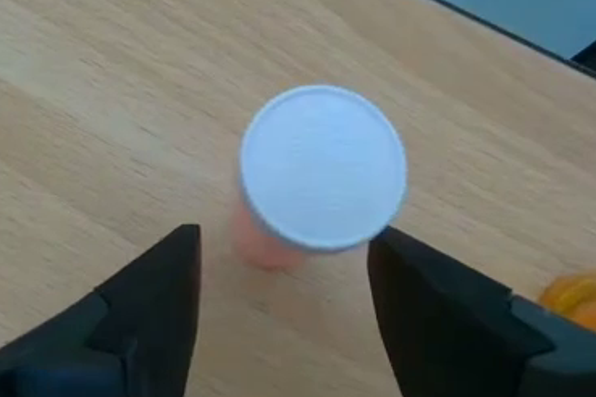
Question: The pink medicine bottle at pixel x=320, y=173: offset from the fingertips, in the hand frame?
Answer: Right by 0.2cm / up by 2.6cm / back by 2.0cm.

